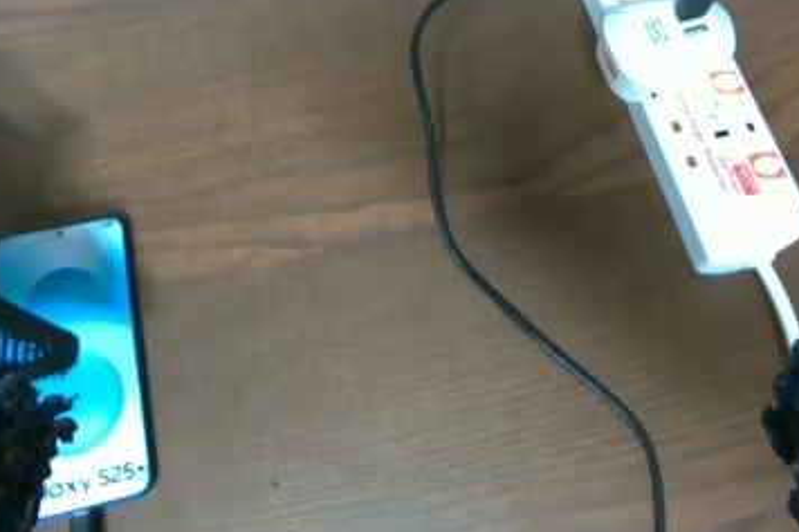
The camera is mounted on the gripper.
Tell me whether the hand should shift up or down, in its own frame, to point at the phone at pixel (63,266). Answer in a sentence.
To aim directly at the phone at pixel (63,266), the end effector must shift, in its own frame, down.
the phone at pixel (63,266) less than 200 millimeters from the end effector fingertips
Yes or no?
no
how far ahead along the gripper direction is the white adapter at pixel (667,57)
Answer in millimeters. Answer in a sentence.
In the gripper's forward direction, the gap from the tips to the white adapter at pixel (667,57) measures 318 millimeters.
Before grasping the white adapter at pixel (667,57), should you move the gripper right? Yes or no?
yes
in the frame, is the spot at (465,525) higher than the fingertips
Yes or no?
No.
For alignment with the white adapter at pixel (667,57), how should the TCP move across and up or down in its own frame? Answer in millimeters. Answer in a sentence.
To line the gripper up with the white adapter at pixel (667,57) in its own frame, it should move 151 millimeters right and 41 millimeters down.
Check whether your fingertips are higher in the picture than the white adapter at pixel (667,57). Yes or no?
No.
